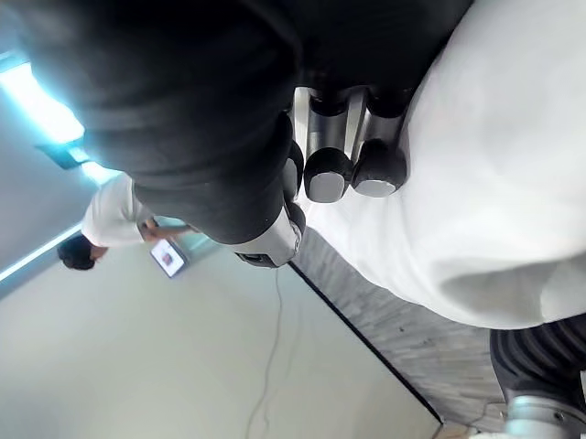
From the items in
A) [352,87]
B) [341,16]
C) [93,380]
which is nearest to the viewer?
[341,16]

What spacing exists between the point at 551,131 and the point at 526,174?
0.012 m

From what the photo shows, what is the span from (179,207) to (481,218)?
0.094 metres

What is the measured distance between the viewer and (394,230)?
13.0 centimetres

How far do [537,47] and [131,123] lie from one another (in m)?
0.089

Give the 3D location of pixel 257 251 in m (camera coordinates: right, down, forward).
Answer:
(-0.009, 0.008, 0.093)

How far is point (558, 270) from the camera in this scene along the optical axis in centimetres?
9.9

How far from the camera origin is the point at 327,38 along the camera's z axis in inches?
2.76

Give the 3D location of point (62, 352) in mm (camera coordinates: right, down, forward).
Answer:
(-1001, 560, 1248)

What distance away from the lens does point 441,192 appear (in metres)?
0.101

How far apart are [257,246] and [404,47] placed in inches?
2.78

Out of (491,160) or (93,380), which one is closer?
(491,160)

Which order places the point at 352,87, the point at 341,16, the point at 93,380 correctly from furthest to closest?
1. the point at 93,380
2. the point at 352,87
3. the point at 341,16

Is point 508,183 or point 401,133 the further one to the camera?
point 401,133

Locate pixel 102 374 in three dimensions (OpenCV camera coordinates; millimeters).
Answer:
(-820, 655, 1244)

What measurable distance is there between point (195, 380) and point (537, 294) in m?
1.500

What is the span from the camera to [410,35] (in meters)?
0.073

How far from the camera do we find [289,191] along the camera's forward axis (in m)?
0.107

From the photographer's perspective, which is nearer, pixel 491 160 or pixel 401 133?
pixel 491 160

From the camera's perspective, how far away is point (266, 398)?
137.9 cm

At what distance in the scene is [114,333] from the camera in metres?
1.323

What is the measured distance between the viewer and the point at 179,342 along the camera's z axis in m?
1.373

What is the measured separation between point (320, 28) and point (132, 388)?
1.573m
